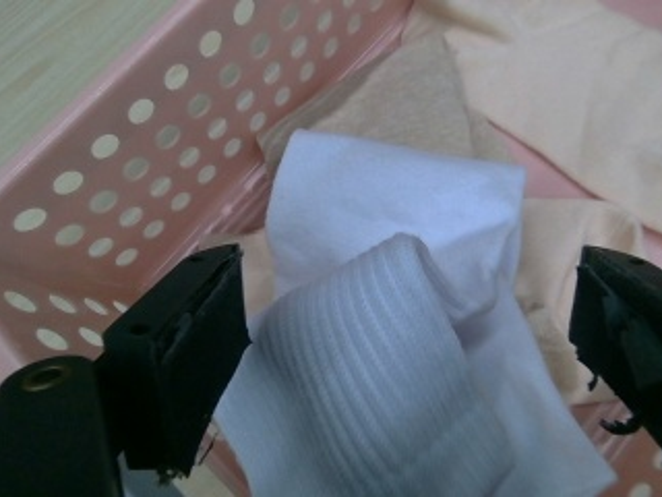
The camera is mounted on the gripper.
Operator: Need depth of the spot at (102, 177) from the camera.
Robot: Roughly 150 mm.
Operator: how far behind the spot at (85, 174), depth-wise, is the spot at (307, 77)?
Robot: Roughly 50 mm.
Operator: how far away is the spot at (228, 237) from the camera in this shot
Robot: Roughly 197 mm.
Operator: Find the distance between the spot at (272, 158) and the camera.
Robot: Roughly 190 mm.
Operator: what depth is the spot at (369, 104) at
Robot: Roughly 182 mm.
